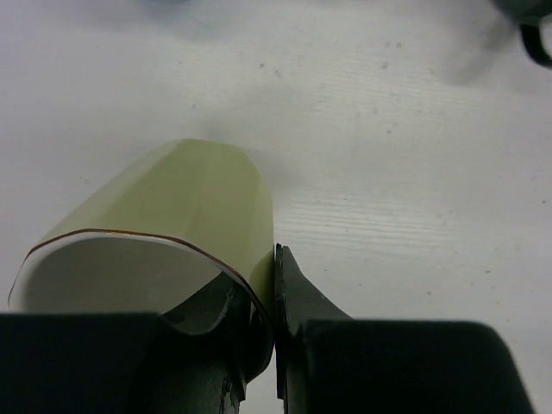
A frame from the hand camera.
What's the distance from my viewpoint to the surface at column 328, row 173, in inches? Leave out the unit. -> 10.0
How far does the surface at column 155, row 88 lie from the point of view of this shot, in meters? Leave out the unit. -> 0.237
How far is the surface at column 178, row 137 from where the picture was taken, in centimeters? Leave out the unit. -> 24.6
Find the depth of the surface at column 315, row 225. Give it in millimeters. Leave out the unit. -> 265
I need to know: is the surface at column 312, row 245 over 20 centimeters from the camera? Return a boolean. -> True
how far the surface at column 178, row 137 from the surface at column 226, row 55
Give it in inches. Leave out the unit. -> 2.6
